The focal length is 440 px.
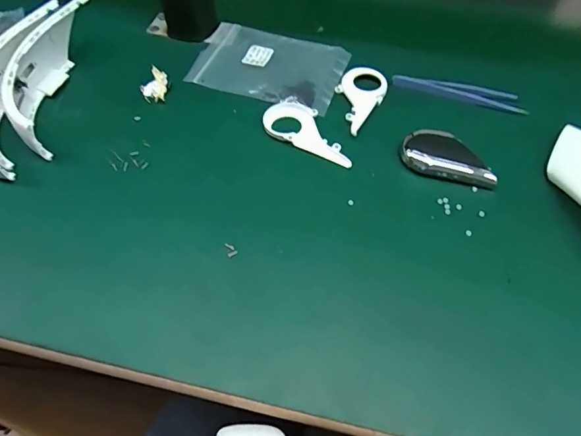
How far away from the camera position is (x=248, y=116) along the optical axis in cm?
41.1

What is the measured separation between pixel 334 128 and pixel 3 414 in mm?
613

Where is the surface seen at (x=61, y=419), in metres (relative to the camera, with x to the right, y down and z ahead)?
(-0.334, 0.294, 0.641)

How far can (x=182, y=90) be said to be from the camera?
441 mm

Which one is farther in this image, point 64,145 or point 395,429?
point 64,145

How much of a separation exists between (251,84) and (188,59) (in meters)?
0.081

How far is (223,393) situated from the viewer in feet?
0.903

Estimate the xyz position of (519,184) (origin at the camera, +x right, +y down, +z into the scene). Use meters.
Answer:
(0.193, -0.029, 0.372)

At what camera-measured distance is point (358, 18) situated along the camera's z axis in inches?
54.33

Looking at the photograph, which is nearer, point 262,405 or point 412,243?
point 262,405

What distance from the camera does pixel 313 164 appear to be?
38.3cm

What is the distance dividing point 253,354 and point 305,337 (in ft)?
0.119

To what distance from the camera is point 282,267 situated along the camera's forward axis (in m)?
0.325

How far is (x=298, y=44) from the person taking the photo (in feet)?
1.575

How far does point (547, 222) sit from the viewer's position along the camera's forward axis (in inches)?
13.79

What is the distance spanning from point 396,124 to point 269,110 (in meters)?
0.119

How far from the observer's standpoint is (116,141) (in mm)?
392

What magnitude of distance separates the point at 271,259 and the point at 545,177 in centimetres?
24.5

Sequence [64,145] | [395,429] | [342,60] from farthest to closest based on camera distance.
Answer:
[342,60] → [64,145] → [395,429]

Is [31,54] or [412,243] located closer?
[412,243]

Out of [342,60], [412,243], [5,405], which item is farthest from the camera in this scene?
[5,405]

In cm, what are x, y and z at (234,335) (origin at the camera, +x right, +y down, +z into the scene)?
(-3.7, 7.9, 29.6)

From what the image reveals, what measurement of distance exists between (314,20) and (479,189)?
45.72 inches
